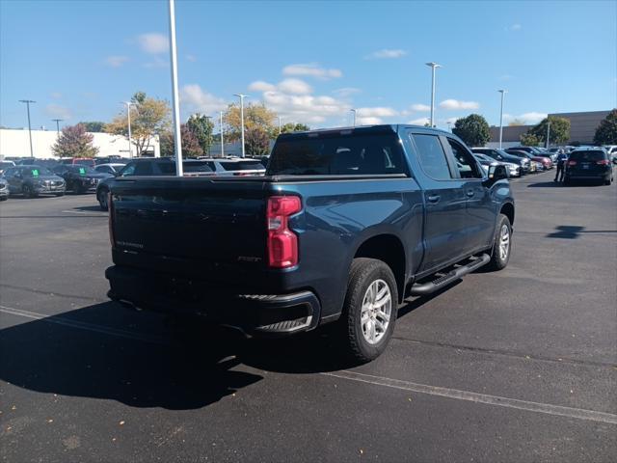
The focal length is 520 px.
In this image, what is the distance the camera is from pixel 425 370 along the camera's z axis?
14.4ft

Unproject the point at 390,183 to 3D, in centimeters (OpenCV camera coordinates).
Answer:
(75, -43, 471)

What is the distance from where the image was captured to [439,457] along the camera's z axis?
3.11 metres

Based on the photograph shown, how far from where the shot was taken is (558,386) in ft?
13.3

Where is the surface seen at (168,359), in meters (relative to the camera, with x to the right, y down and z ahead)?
(-1.28, 1.17, 4.72)

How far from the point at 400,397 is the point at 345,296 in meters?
0.87

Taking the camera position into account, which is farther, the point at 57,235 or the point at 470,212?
the point at 57,235

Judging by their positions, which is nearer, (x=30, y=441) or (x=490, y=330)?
(x=30, y=441)

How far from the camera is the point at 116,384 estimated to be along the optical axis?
13.7 feet

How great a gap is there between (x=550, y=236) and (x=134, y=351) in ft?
31.4

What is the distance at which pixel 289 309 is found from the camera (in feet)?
12.0

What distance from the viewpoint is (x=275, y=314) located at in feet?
11.8

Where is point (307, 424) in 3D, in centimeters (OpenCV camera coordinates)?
(-1, 132, 353)

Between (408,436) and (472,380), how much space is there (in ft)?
3.54

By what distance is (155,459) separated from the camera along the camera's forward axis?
3150 millimetres

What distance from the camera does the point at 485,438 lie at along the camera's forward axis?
131 inches

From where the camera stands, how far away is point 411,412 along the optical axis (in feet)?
12.1

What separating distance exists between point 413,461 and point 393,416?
55 centimetres

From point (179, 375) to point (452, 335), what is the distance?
2.69 meters

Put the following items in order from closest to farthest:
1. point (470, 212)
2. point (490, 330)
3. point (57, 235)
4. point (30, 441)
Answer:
point (30, 441)
point (490, 330)
point (470, 212)
point (57, 235)

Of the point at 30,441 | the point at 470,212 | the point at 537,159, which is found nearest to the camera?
the point at 30,441

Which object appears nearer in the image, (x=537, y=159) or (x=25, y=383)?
(x=25, y=383)

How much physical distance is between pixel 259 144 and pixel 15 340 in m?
59.3
